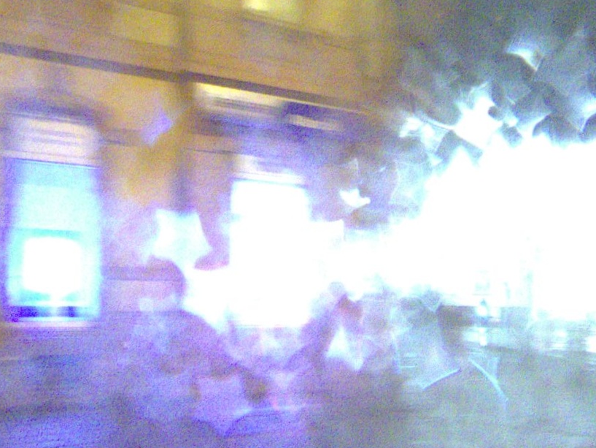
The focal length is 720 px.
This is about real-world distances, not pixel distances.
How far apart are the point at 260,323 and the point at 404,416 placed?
3.08 metres

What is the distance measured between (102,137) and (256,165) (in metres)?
2.51

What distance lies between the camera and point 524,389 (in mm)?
11008

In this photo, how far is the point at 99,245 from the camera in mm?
9916

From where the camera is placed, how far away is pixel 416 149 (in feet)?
44.5

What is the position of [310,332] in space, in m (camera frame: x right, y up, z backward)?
(0.19, -1.67, -11.40)

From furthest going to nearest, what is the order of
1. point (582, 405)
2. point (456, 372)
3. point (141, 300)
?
1. point (456, 372)
2. point (141, 300)
3. point (582, 405)

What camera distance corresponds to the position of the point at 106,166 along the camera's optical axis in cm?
1006

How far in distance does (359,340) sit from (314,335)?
917 mm

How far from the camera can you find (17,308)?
9.63 metres

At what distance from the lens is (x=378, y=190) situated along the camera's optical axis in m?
13.5

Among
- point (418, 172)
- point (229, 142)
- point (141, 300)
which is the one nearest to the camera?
point (141, 300)

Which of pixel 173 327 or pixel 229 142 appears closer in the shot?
pixel 173 327

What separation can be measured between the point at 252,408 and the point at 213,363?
156 centimetres

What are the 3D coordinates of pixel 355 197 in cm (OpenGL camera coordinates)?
(97, 41, -1227)

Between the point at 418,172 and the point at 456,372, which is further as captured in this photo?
the point at 418,172

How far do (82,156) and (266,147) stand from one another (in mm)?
2919

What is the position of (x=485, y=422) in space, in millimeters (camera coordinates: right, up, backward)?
(2265, -2314, -8583)

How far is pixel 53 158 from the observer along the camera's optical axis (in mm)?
10268

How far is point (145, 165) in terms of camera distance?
1039 cm

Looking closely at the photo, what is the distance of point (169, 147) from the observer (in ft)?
34.8

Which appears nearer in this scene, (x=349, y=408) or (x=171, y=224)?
(x=349, y=408)

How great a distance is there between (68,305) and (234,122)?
11.7ft
